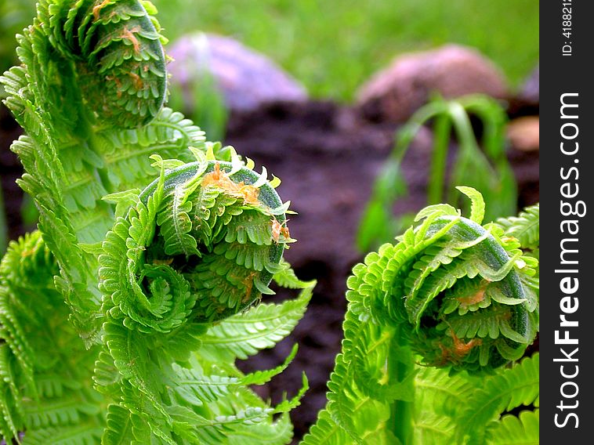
distant one of the fern stem at <439, 160>, the coiled fiddlehead at <207, 235>: fern stem
the unfurling fern frond at <453, 290> camera range (cm): 42
the point at <477, 355> distance to camera (cm): 43
the point at <3, 35> compared to the point at <445, 291>, nearer: point at <445, 291>
